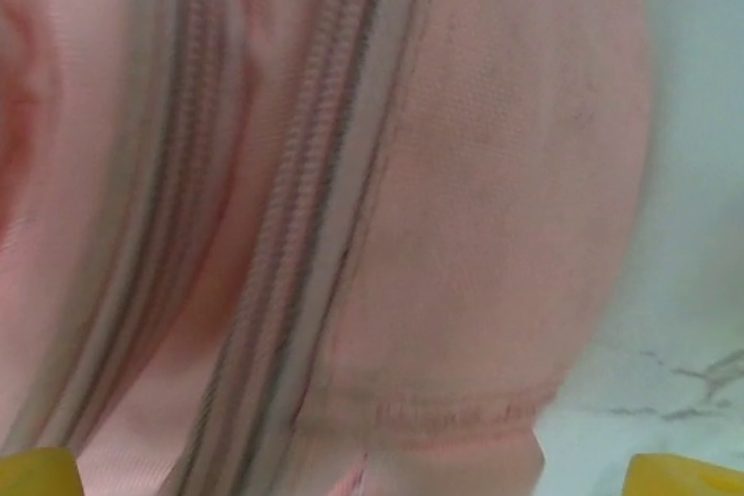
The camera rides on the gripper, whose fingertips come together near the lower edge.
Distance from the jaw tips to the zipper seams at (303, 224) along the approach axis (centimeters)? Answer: 1.2
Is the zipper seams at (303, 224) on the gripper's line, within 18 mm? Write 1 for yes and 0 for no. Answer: 0
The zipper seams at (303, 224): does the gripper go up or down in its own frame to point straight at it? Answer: up
